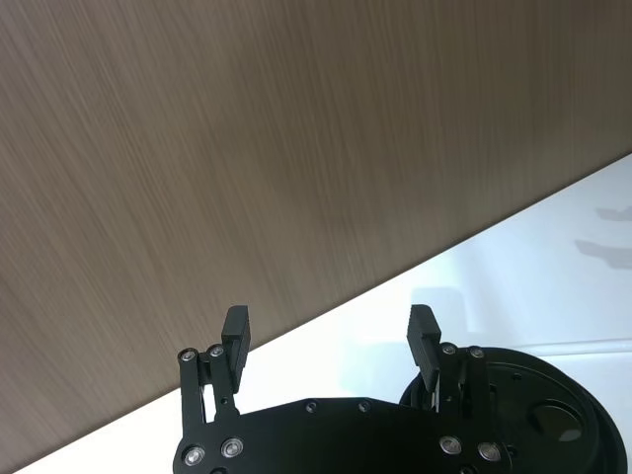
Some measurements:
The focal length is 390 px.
<question>The point at (x=546, y=208) further away than the point at (x=480, y=88)? Write 1 for yes and 0 for no.</question>
<answer>1</answer>
<question>The point at (x=419, y=26) further away than the point at (x=271, y=29)? Write 1 for yes and 0 for no.</question>
<answer>1</answer>
<question>The point at (x=522, y=63) further away than the point at (x=328, y=180)? Write 1 for yes and 0 for no.</question>
<answer>1</answer>
<question>How far off is the point at (x=418, y=165) from whoever took this picture? Use a full sentence.</question>
<answer>Measured from the camera, the point at (x=418, y=165) is 440mm away.</answer>
<question>distance the point at (x=418, y=165) and the point at (x=522, y=63)
Use a full sentence.</question>
<answer>The distance of the point at (x=418, y=165) from the point at (x=522, y=63) is about 182mm.</answer>
